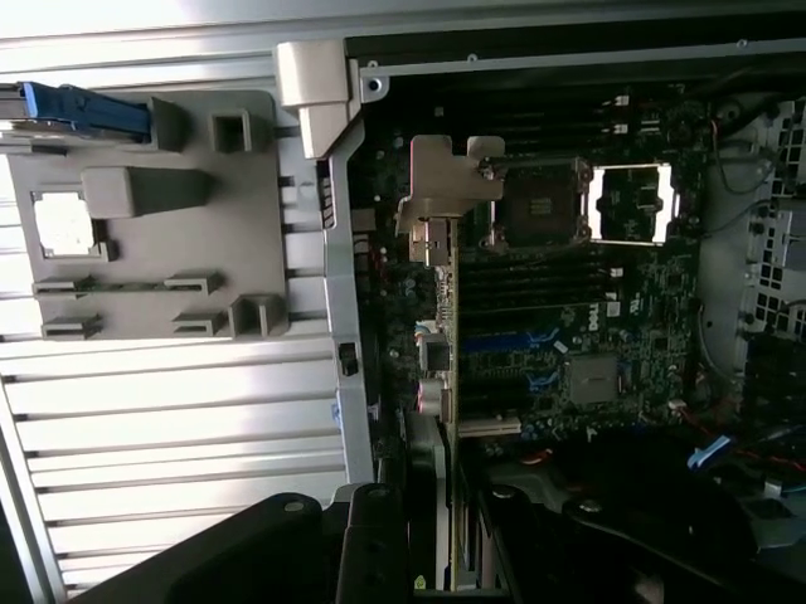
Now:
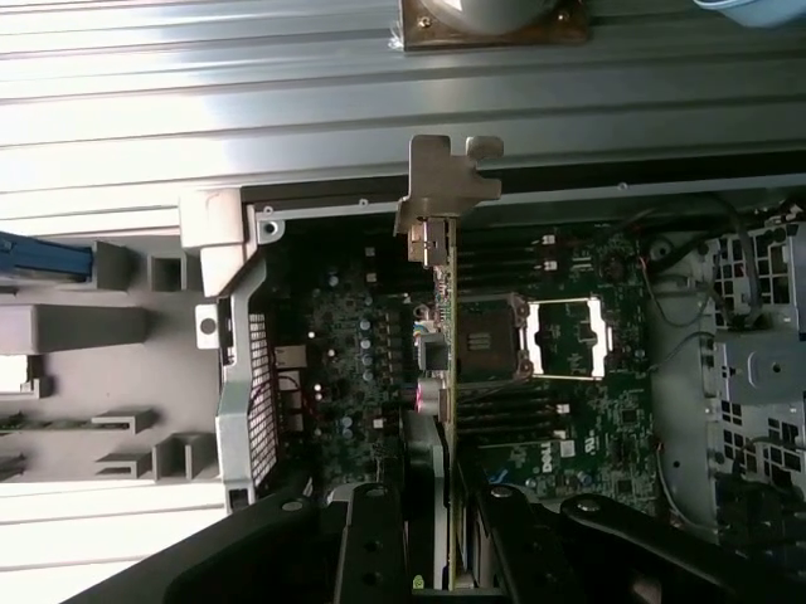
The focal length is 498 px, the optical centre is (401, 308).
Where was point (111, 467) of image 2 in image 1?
[187, 326]
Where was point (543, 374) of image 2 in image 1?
[600, 239]
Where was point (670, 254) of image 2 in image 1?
[739, 118]
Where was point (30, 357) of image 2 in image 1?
[95, 222]
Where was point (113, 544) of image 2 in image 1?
[193, 392]
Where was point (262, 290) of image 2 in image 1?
[356, 152]
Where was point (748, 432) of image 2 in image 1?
[785, 295]
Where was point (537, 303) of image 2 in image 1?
[602, 169]
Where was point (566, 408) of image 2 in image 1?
[619, 271]
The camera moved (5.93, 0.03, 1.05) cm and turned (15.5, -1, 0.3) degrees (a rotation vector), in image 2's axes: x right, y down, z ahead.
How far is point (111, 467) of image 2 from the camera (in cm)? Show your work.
In image 1: (187, 326)
Lens distortion: small
Corrected for the turn = (187, 326) rotated by (-15.5, 1, -0.3) degrees = (188, 466)
Parallax in x = 188 - 111 = 77 px
Pixels from centre = 188 - 401 = -213 px
Depth = (focal length * move right - pixels from centre * move ahead) / parallax = (498 * 5.93 - (-213) * 1.05) / 77 = (2953.14 - (-223.65)) / 77 = 3176.79 / 77 = 41.3 cm
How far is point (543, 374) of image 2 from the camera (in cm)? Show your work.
In image 1: (600, 239)
Lens distortion: small
Corrected for the turn = (600, 239) rotated by (-15.5, 1, -0.3) degrees = (610, 373)
Parallax in x = 610 - 543 = 67 px
Pixels from centre = 610 - 401 = 209 px
Depth = (focal length * move right - pixels from centre * move ahead) / parallax = (498 * 5.93 - 209 * 1.05) / 67 = (2953.14 - 219.45) / 67 = 2733.69 / 67 = 40.8 cm
